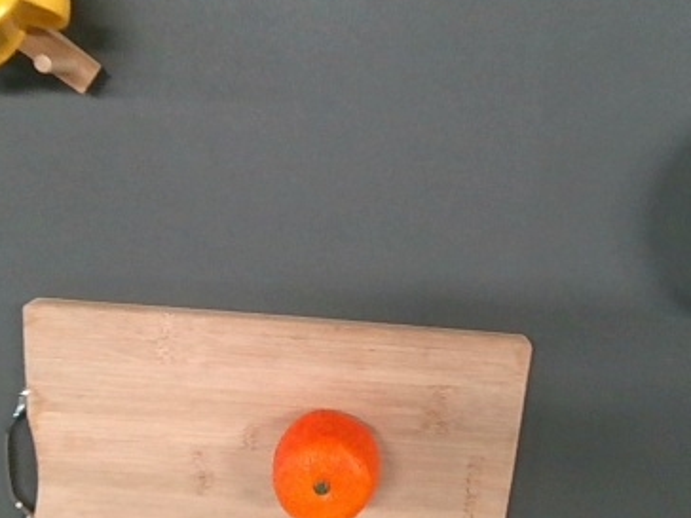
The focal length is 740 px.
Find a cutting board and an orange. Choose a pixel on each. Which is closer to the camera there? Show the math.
Cutting board: at (160, 408), depth ≈ 49.3 cm
Orange: at (325, 462), depth ≈ 44.4 cm
Depths: 44.4 < 49.3
Closer: orange
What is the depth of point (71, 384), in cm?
48.7
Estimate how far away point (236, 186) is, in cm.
46.6
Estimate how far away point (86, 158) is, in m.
0.460
